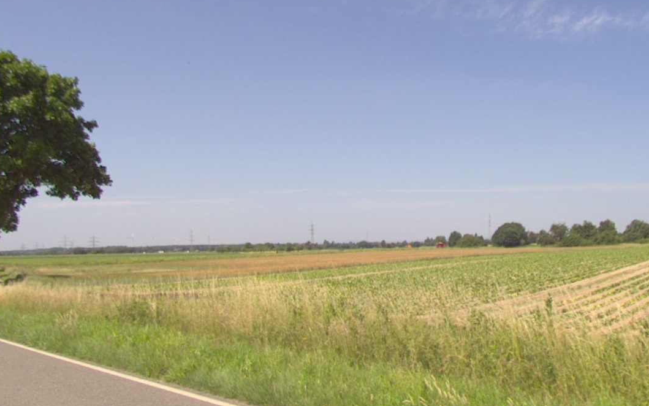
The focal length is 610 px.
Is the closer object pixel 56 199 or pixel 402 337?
pixel 402 337

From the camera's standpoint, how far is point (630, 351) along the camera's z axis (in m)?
5.87

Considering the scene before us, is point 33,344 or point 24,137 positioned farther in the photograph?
point 24,137

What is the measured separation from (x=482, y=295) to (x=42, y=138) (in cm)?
2205

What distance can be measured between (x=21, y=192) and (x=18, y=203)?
31.4 inches

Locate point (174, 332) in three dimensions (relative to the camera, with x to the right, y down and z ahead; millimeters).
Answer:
(-2217, 1877, 9071)

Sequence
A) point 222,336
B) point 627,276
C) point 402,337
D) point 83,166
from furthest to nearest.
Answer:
point 627,276 > point 83,166 > point 222,336 > point 402,337

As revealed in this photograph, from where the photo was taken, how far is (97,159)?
30.5 m

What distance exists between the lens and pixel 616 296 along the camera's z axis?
29123 mm

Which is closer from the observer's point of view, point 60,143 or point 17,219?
point 60,143

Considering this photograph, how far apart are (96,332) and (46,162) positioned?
1694 cm

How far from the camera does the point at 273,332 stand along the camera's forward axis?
907 cm

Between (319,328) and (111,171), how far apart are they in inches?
908

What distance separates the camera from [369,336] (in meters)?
8.21

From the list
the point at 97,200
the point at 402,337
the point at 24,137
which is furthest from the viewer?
the point at 97,200

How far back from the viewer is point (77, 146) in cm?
2727

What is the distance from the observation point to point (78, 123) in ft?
93.3

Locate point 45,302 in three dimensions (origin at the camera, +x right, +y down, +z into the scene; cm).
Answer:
(-776, 273, 1736)

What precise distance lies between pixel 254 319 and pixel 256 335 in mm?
404

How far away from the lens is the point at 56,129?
88.7ft

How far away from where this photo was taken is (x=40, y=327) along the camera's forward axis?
12.0 metres

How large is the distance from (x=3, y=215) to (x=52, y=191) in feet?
8.16

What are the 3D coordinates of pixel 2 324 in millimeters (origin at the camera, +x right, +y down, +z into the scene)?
(-6556, 2440, 12726)
